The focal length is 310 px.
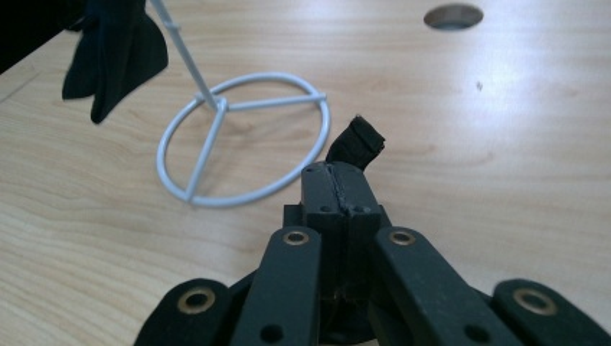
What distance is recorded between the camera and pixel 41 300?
0.187 meters

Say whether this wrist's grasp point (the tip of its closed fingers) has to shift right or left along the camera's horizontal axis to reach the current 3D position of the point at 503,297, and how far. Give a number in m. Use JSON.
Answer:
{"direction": "right", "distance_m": 0.027}

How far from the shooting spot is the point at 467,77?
0.230 metres

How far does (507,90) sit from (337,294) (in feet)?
0.668

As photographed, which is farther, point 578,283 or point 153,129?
point 153,129

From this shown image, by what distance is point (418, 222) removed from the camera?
16.9 cm

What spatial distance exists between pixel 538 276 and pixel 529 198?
0.042 metres

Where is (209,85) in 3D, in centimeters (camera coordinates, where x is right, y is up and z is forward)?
(-9.0, 8.2, 29.4)

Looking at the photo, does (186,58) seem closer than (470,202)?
No

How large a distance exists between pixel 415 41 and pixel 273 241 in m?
0.260

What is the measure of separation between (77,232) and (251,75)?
18.0 centimetres

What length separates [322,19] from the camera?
329 mm

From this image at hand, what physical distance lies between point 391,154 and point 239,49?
210 millimetres

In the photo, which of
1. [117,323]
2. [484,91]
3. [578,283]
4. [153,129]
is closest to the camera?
[578,283]

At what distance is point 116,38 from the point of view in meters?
0.127

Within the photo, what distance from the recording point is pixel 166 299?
56 mm

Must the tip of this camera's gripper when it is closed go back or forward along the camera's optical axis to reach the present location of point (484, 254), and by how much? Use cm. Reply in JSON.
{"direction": "forward", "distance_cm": 3.9}

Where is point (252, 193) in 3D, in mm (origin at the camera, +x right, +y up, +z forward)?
(-33, -13, 198)

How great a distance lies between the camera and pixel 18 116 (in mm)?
337

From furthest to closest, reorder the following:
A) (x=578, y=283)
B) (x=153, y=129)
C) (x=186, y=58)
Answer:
(x=153, y=129) → (x=186, y=58) → (x=578, y=283)

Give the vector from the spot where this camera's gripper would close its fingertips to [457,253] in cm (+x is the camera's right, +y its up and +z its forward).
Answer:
(6.7, -3.3, 4.2)

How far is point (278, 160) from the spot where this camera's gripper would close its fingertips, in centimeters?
10.9

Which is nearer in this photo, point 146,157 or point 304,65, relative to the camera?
point 146,157

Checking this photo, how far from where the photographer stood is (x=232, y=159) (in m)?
0.228

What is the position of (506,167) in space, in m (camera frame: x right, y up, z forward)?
(0.115, 0.003, 0.177)

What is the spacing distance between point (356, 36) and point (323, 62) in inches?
1.83

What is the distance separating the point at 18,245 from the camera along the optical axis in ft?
0.717
